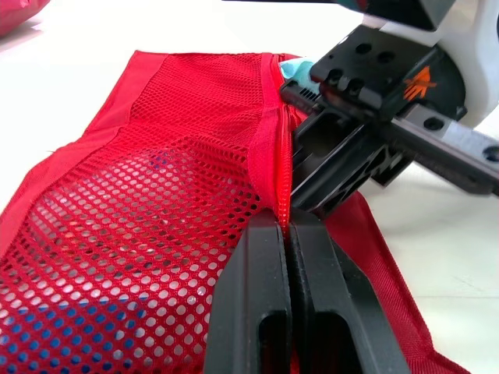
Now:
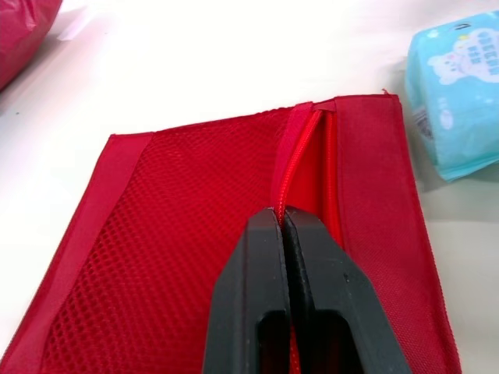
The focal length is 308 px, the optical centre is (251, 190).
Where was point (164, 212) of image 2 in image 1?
[139, 117]
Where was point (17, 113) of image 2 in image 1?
out of view
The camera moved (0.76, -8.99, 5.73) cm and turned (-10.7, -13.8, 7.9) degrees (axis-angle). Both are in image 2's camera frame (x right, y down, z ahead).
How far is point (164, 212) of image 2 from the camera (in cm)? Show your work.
Same point in image 1: (139, 117)
Lens distortion: small
With the camera's turn undone = (139, 117) rotated by (10.7, 13.8, -7.9) degrees = (201, 71)
Shift in y = 71 - 212 = -141 px
Pixels from centre = 71 - 190 = -119 px
Depth = (focal length × move down - pixels from centre × move ahead) / shift = (308 × (-8.99) - (-119) × 5.73) / (-141) = (-2768.92 - (-681.87)) / (-141) = -2087.05 / (-141) = 14.8 cm
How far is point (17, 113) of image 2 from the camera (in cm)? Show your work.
Same point in image 1: out of view, so can't triangulate
Depth ≈ 28.0 cm
